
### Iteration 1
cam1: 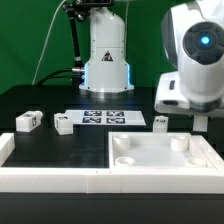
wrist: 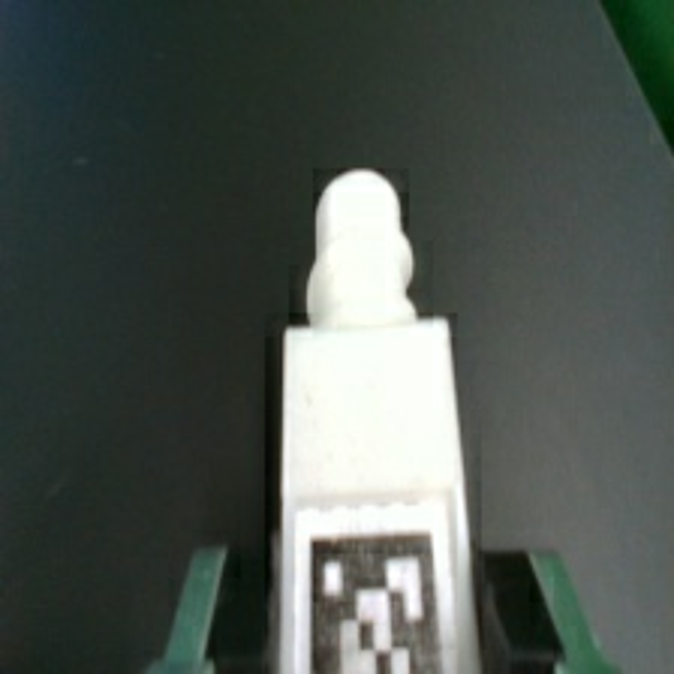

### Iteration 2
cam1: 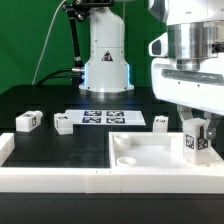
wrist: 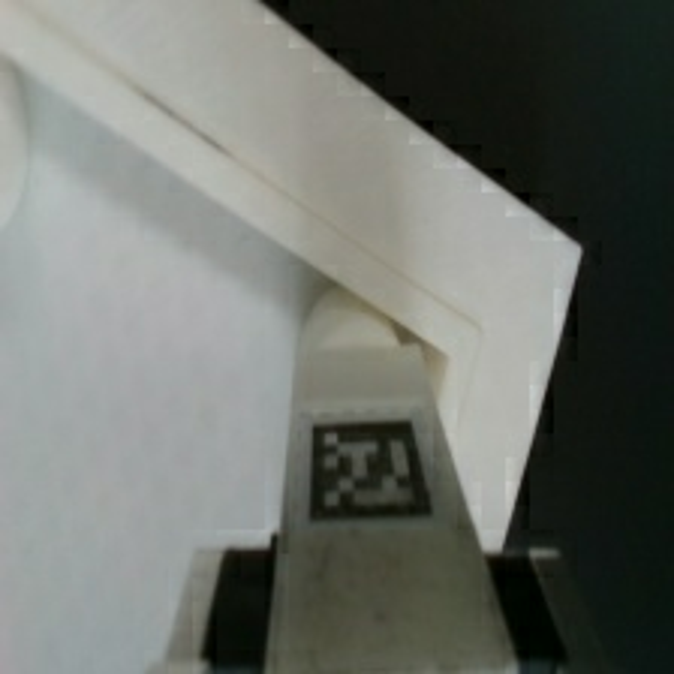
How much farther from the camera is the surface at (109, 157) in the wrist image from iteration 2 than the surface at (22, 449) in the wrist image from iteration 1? 0.021 m
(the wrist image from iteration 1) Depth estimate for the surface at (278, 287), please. 0.128 m
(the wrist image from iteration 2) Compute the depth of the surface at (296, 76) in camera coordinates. 0.110 m
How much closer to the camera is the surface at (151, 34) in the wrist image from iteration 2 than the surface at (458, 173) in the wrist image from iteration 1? 0.029 m
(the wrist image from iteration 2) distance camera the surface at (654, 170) 0.149 m
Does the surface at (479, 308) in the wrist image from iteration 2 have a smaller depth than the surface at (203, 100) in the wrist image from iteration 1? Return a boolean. True
